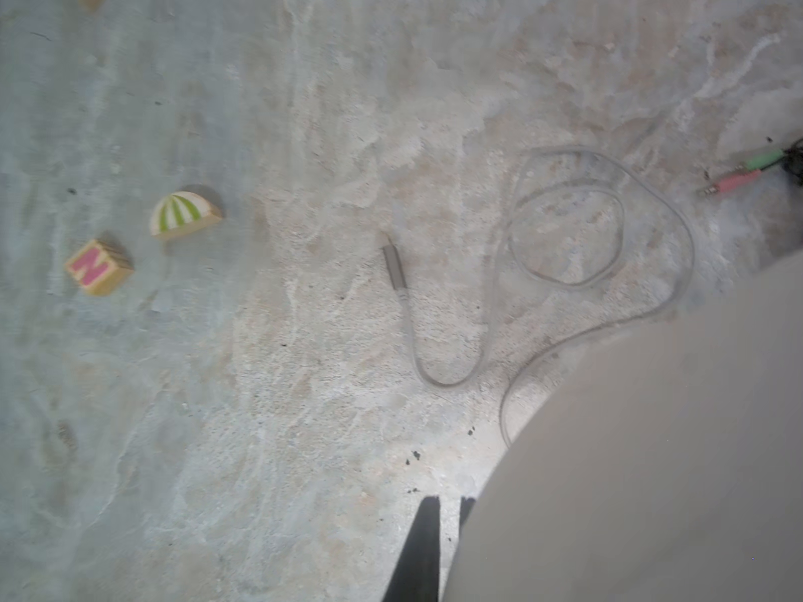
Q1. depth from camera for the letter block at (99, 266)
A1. Approx. 258 mm

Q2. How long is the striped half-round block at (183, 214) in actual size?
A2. Approx. 49 mm

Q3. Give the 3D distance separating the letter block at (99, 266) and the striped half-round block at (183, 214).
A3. Approx. 74 mm

